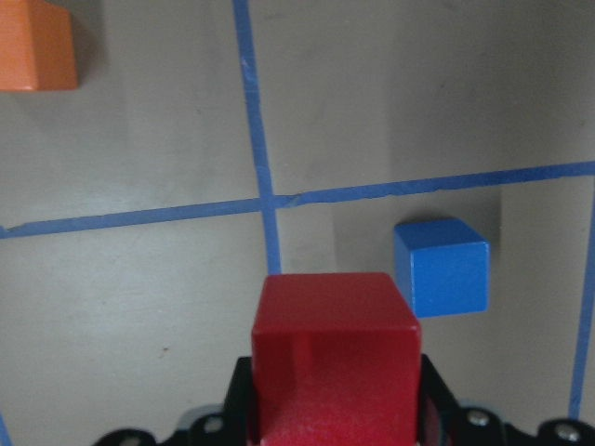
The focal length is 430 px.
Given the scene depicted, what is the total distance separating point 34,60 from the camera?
9.16 inches

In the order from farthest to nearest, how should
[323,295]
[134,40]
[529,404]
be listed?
[529,404] → [134,40] → [323,295]

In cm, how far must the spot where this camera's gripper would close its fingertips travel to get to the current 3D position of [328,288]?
3.4

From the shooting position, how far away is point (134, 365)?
1.128ft

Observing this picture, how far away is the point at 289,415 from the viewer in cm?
13.6

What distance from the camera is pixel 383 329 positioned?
13.3 cm

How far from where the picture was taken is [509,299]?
332 mm

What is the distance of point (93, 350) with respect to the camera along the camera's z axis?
33.9 centimetres

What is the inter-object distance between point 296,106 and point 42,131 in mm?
171

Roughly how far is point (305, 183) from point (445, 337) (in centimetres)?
16.7

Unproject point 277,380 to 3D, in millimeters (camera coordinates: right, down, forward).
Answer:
(-7, 48, 134)

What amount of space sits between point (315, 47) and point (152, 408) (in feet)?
1.007

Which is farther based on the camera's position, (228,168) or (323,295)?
(228,168)

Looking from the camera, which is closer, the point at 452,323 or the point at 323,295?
the point at 323,295

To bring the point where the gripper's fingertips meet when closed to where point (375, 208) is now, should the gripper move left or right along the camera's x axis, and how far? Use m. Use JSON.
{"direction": "right", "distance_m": 0.042}

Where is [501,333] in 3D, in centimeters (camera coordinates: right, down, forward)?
(16.0, 8.6, 34.1)

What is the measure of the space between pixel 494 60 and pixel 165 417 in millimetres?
367

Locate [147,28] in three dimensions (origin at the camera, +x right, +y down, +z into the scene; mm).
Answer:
(-95, -123, 270)

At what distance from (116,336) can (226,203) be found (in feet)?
0.461

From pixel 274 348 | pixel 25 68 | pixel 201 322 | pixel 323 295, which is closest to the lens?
pixel 274 348

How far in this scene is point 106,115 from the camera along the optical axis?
285 mm

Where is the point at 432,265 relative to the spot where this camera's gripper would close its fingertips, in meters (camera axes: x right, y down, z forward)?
(0.071, -0.032, 0.107)

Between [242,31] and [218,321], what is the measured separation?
0.683 feet

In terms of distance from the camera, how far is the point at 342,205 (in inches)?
12.07

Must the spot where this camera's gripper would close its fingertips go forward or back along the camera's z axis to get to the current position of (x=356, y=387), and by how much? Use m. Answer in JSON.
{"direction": "back", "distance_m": 0.026}

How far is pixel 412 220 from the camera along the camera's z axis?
0.311 meters

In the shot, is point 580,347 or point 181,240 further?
point 580,347
